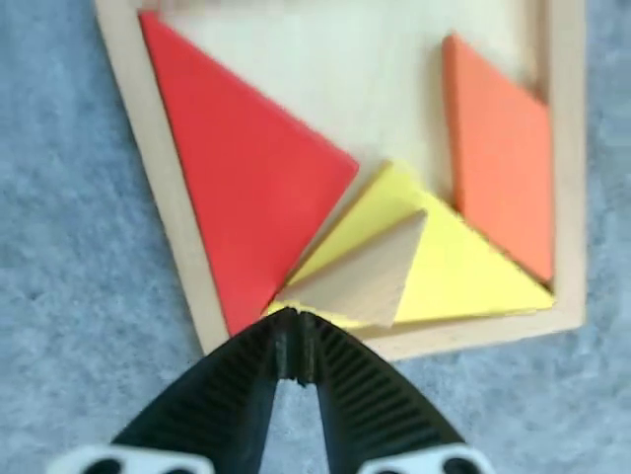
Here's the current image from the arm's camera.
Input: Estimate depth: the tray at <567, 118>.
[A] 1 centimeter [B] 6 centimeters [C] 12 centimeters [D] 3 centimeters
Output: C
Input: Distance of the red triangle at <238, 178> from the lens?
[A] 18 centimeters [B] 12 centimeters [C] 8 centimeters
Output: B
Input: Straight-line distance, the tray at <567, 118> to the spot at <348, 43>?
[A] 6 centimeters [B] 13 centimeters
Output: A
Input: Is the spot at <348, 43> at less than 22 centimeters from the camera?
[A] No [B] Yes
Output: B
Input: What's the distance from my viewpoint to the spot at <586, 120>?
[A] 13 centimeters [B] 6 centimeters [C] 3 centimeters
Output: A
